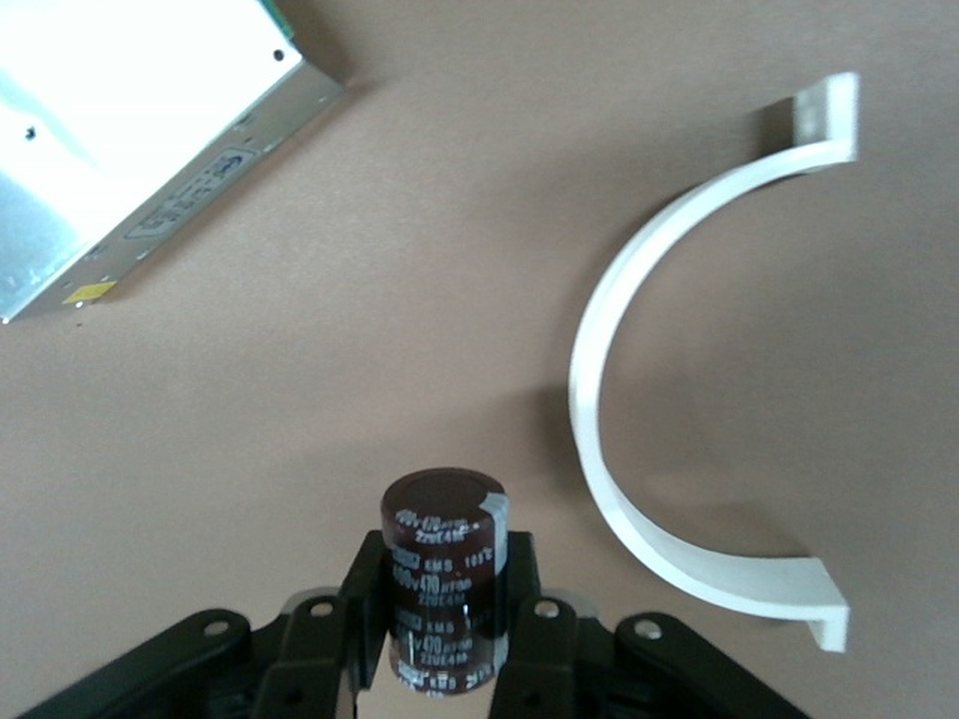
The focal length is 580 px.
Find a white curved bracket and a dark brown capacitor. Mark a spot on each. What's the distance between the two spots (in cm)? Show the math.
White curved bracket: pixel (588, 376), depth ≈ 19.0 cm
Dark brown capacitor: pixel (442, 577), depth ≈ 12.6 cm
Offset across the image ≈ 6.1 cm
Depth offset = 19.0 − 12.6 = 6.4 cm
Total distance = √(offset across the image² + depth offset²) = √(6.1² + 6.4²) = 8.8 cm
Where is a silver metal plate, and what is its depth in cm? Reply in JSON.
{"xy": [128, 144], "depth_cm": 16.8}
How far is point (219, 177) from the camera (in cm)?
19.2
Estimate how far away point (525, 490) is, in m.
0.230
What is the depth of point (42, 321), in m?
0.224
